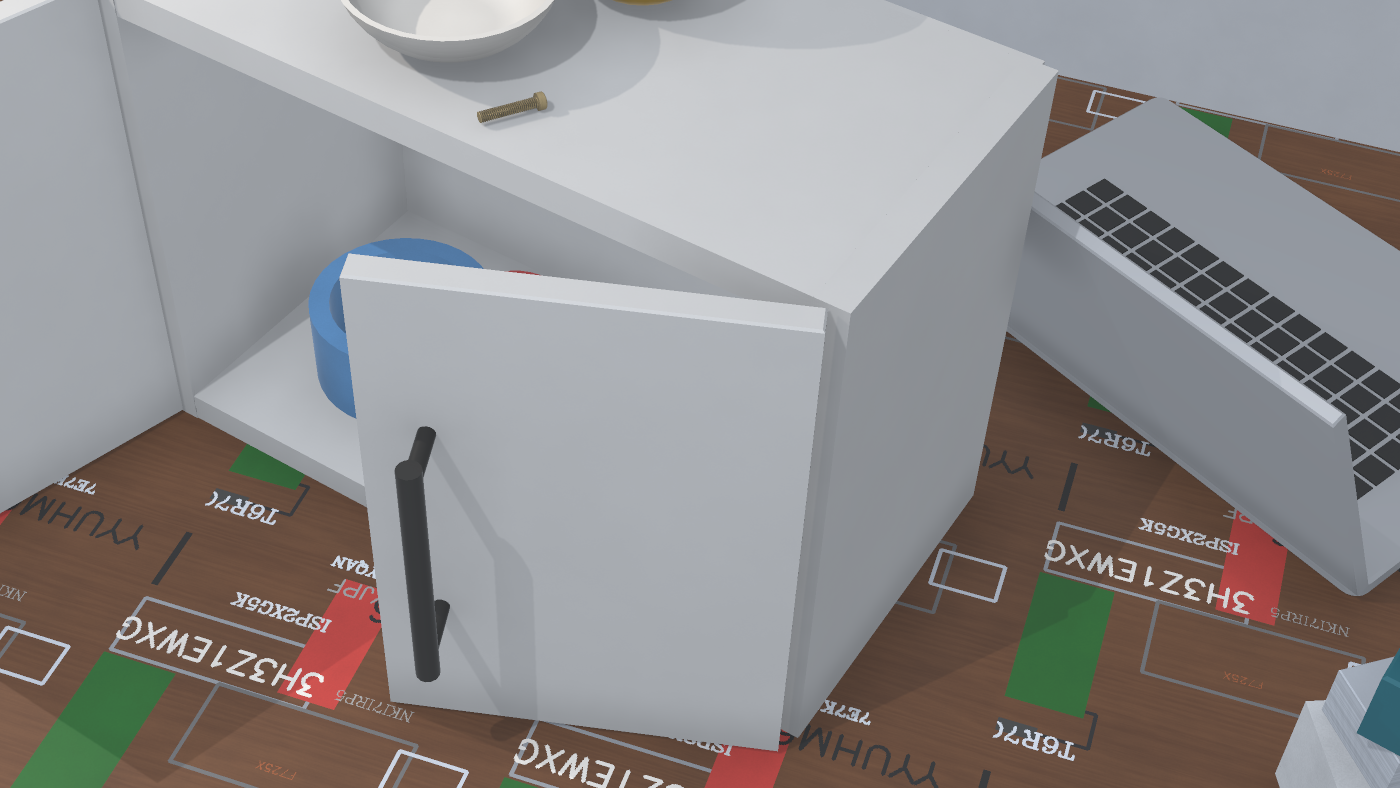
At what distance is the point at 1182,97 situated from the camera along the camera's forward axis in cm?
149.7

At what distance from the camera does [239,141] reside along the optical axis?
102.5 cm

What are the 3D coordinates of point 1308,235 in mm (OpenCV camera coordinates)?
(366, -95, 1216)

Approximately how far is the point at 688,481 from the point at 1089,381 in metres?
0.362

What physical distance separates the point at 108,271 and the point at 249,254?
9.2cm

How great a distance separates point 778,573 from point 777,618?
3.1cm

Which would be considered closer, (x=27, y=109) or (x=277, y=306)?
(x=27, y=109)

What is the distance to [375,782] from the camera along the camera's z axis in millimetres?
936

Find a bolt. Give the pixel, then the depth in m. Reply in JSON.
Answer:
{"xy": [514, 107], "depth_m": 0.838}

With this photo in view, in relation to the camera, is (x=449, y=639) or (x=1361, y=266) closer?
(x=449, y=639)

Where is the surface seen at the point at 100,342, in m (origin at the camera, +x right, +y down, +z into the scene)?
(-0.303, -0.026, 1.022)

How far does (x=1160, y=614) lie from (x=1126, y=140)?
1.218ft

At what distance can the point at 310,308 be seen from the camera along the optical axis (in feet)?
3.489

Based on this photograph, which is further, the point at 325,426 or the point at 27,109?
the point at 325,426

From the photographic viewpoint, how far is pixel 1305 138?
130.2 centimetres

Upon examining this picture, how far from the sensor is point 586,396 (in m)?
0.799

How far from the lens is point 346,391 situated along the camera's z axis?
41.86 inches

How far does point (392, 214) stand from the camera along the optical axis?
3.876ft
